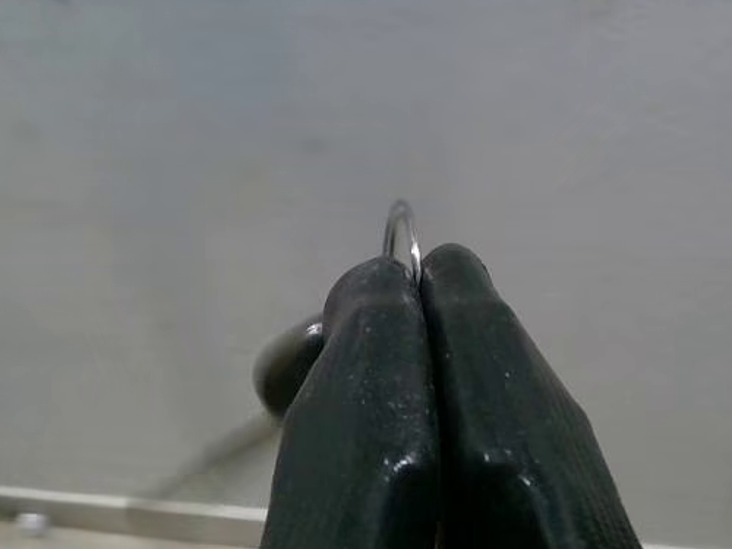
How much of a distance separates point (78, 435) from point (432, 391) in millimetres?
883

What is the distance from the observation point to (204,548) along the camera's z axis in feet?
2.923

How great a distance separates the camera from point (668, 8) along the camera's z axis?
0.465 meters

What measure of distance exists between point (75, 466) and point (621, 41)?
86.5 cm

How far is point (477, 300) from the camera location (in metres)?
0.075

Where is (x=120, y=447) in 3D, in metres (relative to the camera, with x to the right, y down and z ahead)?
(-0.339, 0.239, 0.818)

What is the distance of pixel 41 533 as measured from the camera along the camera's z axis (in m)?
0.936

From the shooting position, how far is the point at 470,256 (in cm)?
9.2

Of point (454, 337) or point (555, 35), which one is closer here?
point (454, 337)

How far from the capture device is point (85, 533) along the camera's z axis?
0.932 metres

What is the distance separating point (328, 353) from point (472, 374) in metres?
0.017

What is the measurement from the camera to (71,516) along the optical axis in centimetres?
89.4

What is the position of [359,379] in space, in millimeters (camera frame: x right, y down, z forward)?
(-1, 11, 62)

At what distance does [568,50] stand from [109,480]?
81.3 centimetres

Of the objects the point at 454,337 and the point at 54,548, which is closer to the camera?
the point at 454,337

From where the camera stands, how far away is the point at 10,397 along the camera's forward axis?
2.650ft

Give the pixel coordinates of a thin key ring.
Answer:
[401, 229]
